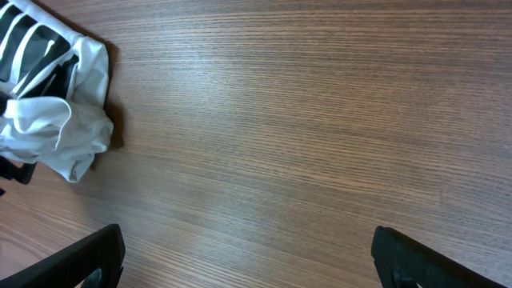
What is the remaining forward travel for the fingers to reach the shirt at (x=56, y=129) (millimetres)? 200
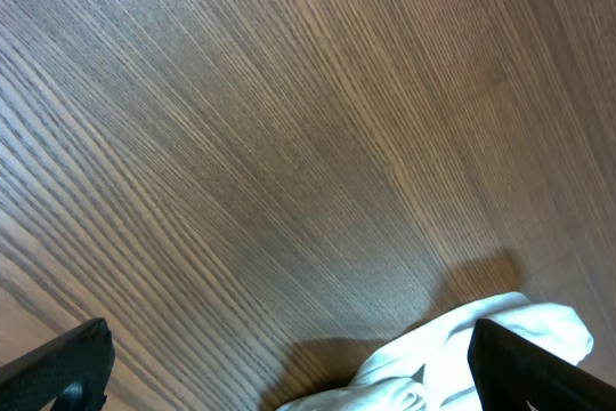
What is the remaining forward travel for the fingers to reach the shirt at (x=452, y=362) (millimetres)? 139
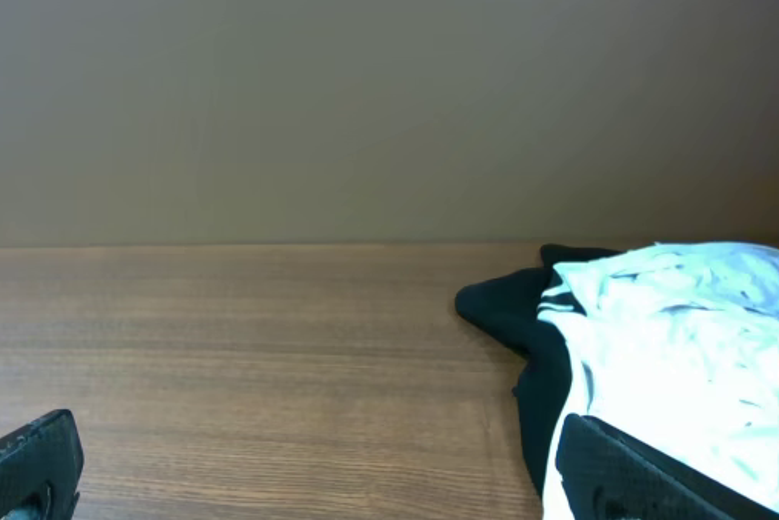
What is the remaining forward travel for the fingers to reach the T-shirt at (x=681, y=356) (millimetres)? 224
